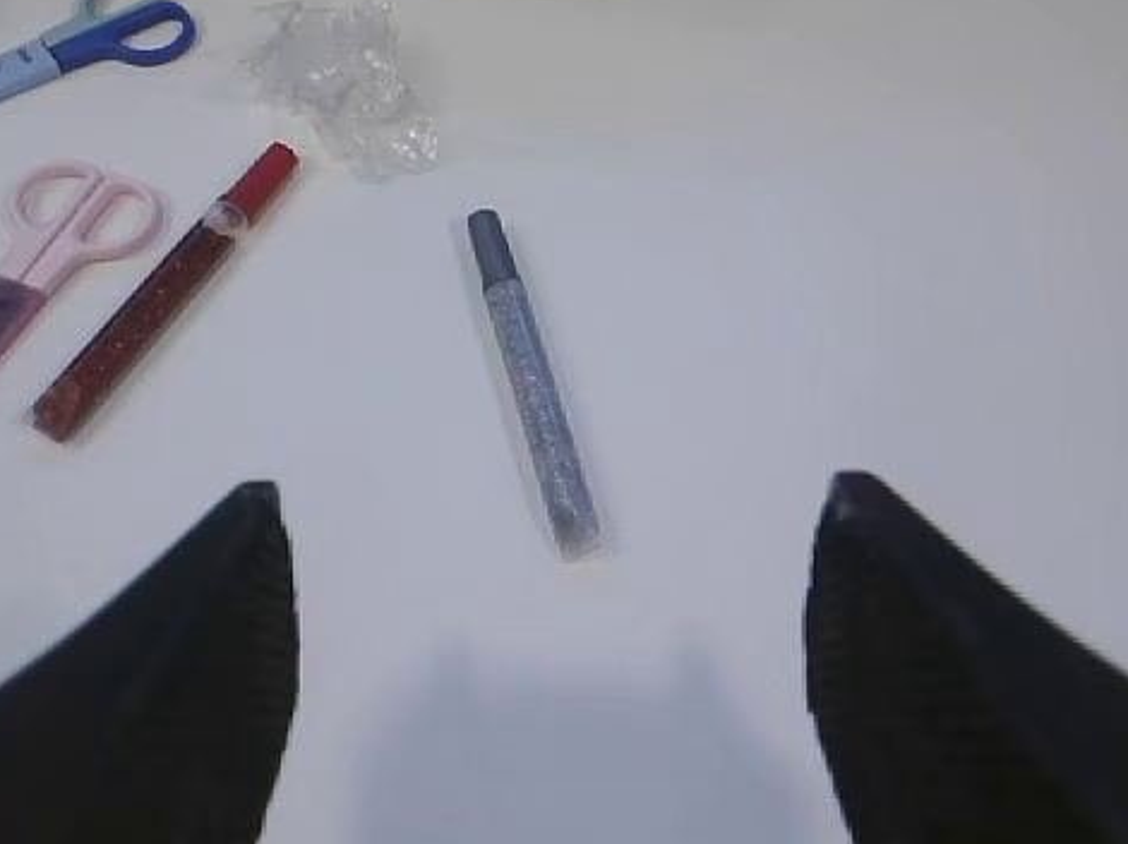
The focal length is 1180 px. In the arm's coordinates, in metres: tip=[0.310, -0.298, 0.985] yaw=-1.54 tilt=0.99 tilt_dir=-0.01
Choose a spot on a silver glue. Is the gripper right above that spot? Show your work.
Silver glue: at (531, 377)
Spot straight below the gripper: (472, 813)
Error right in the picture ≈ 0.016 m
Error up in the picture ≈ 0.127 m
Picture right, in the arm's axes = (cos(yaw), sin(yaw)) = (cos(-1.54), sin(-1.54)) = (0.031, -1.000)
Picture up, in the arm's axes = (-sin(yaw), cos(yaw)) = (1.000, 0.031)
Move = error right * picture right + error up * picture up = 0.016 * (0.031, -1.000) + 0.127 * (1.000, 0.031) = (0.127, -0.012) m
Target = tip + move = (0.310, -0.298) + (0.127, -0.012) = (0.437, -0.310) m
Distance to move = sqrt(0.127^2 + (-0.012)^2) = 0.128 m
Lined up (within 0.02 m)? 0.128 >= 0.02, so no
